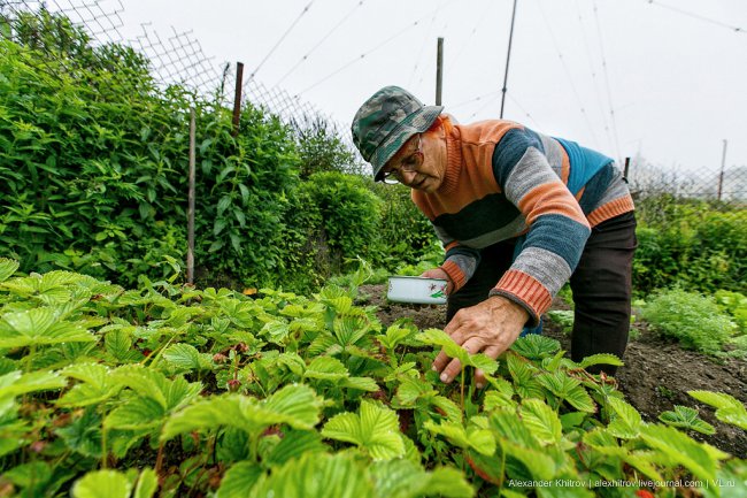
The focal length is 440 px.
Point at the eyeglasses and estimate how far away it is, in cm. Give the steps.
Position in the image: (406, 165)
Edges: (389, 183), (422, 136)
Size in pixels = sqrt((422 - 389)^2 + (183 - 136)^2) = 57 px
True size ≈ 16.2 cm
Distance = focal length * true size / size in pixels = 440 * 16.2 / 57 = 125.1 cm
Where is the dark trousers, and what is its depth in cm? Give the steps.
Position in the image: (586, 288)
Edges: (455, 292), (630, 290)
Size in pixels = sqrt((630 - 455)^2 + (292 - 290)^2) = 175 px
True size ≈ 51.9 cm
Distance = focal length * true size / size in pixels = 440 * 51.9 / 175 = 130.5 cm
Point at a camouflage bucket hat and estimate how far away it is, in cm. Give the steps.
Position in the image: (390, 124)
Edges: (360, 151), (418, 100)
Size in pixels = sqrt((418 - 360)^2 + (151 - 100)^2) = 77 px
True size ≈ 21.0 cm
Distance = focal length * true size / size in pixels = 440 * 21.0 / 77 = 120.0 cm
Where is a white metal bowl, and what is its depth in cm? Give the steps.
Position in the image: (417, 290)
Edges: (389, 289), (445, 292)
Size in pixels = sqrt((445 - 389)^2 + (292 - 289)^2) = 56 px
True size ≈ 16.5 cm
Distance = focal length * true size / size in pixels = 440 * 16.5 / 56 = 129.6 cm
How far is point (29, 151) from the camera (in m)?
1.810
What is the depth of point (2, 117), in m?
1.673
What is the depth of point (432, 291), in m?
1.277
